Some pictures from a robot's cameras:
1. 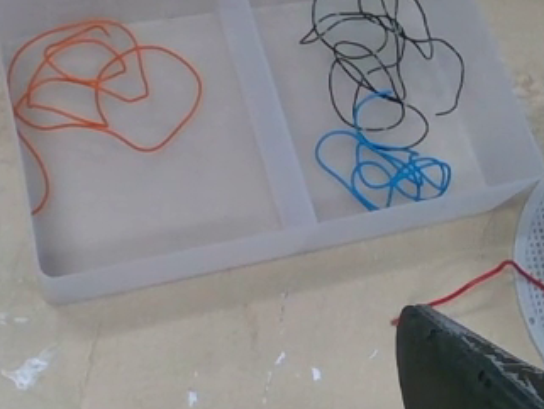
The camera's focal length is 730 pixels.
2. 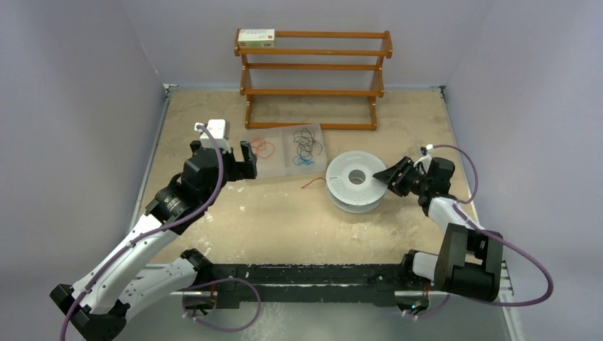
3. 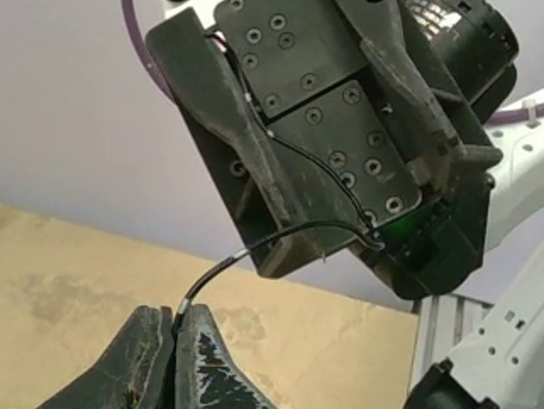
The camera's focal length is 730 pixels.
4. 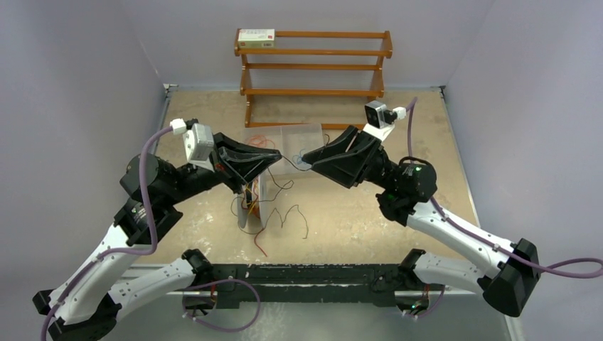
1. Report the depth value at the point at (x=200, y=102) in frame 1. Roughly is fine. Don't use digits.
four hundred fifty millimetres
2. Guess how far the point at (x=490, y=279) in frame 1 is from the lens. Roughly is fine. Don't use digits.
four hundred sixty-two millimetres
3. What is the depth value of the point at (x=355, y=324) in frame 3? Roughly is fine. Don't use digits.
eight hundred sixty-two millimetres
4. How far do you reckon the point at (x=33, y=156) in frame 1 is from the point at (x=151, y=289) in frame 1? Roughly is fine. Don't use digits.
one hundred three millimetres
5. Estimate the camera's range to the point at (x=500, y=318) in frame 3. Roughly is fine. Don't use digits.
five hundred seventy-three millimetres
